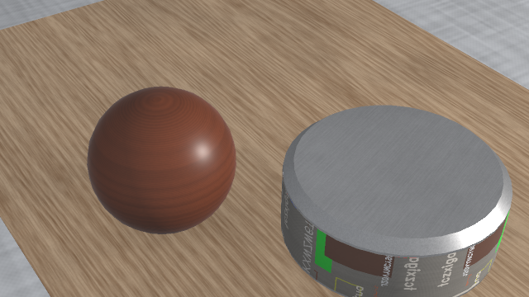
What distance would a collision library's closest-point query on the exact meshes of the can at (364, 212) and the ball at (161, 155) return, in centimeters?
approximately 1.8cm
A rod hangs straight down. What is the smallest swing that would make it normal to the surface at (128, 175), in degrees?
approximately 63 deg
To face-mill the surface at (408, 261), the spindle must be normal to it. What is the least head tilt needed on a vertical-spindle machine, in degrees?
approximately 90 deg
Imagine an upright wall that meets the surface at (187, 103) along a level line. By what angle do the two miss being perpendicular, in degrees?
approximately 23 deg
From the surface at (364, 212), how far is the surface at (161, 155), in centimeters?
approximately 7.3cm
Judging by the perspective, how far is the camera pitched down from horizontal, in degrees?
approximately 38 deg
